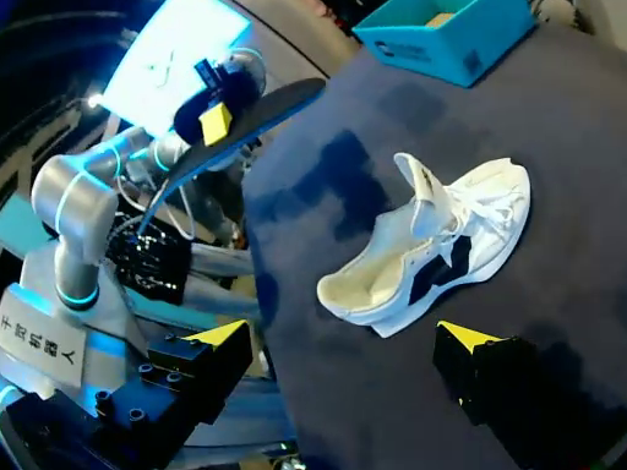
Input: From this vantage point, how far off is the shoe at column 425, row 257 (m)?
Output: The distance between the camera and the shoe at column 425, row 257 comes out to 0.23m.
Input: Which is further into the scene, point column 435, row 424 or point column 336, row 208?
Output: Measured from the camera, the farther of point column 435, row 424 and point column 336, row 208 is point column 336, row 208.
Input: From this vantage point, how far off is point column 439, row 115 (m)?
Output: The estimated depth of point column 439, row 115 from the camera is 0.40m.
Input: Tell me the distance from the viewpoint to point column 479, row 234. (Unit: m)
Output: The camera is separated from point column 479, row 234 by 0.23m.
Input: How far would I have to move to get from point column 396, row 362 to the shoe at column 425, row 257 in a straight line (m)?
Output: Going straight from point column 396, row 362 to the shoe at column 425, row 257 covers 0.17m.
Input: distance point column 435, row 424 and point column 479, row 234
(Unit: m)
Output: From point column 435, row 424 to point column 479, row 234 it is 0.23m.
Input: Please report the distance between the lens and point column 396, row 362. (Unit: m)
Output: Point column 396, row 362 appears at a camera distance of 0.30m.
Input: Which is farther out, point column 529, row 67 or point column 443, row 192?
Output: Checking point column 529, row 67 against point column 443, row 192, the farther from the camera turns out to be point column 529, row 67.
